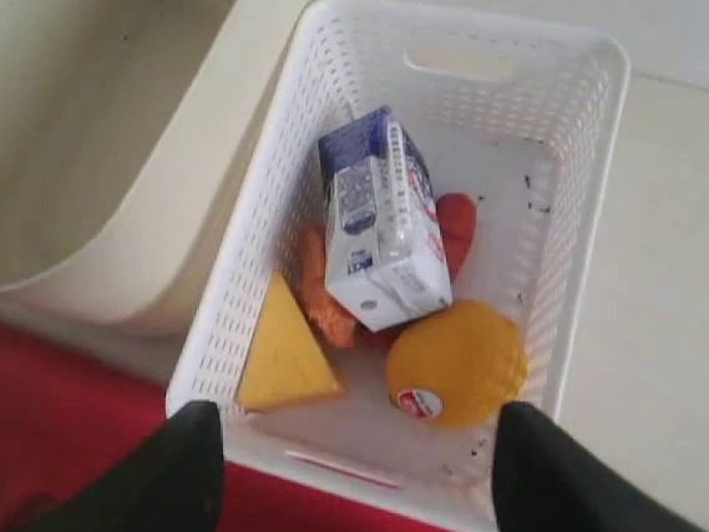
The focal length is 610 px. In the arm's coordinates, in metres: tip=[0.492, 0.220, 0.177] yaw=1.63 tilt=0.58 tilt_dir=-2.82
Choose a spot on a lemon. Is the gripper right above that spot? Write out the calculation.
Lemon: pixel (456, 366)
Where the gripper would land: (412, 421)
Error right in the image ≈ 0.019 m
Error up in the image ≈ 0.024 m
Image right, in the arm's axes = (cos(yaw), sin(yaw)) = (cos(1.63), sin(1.63)) = (-0.059, 0.998)
Image up, in the arm's axes = (-sin(yaw), cos(yaw)) = (-0.998, -0.059)
Move = error right * image right + error up * image up = 0.019 * (-0.059, 0.998) + 0.024 * (-0.998, -0.059) = (-0.025, 0.018) m
Goal = tip + move = (0.492, 0.220) + (-0.025, 0.018) = (0.467, 0.238) m
Length of the move = sqrt((-0.025)^2 + 0.018^2) = 0.031 m
Lined up (within 0.02 m)? 0.031 >= 0.02, so no
